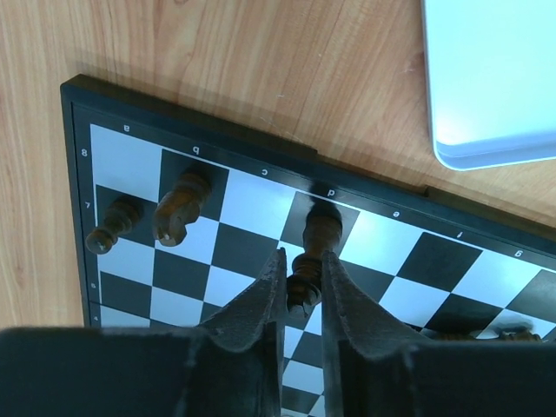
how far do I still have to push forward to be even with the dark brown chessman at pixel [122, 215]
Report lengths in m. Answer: approx. 0.034 m
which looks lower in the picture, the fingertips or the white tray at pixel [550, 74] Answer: the fingertips
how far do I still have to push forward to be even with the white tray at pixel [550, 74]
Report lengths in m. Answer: approx. 0.054 m
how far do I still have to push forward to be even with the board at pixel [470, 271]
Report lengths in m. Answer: approx. 0.015 m
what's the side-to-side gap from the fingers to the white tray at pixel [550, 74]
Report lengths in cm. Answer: right: 9.6 cm
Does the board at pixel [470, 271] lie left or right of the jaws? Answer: right
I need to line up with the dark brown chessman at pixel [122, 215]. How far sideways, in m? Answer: left: 0.091 m
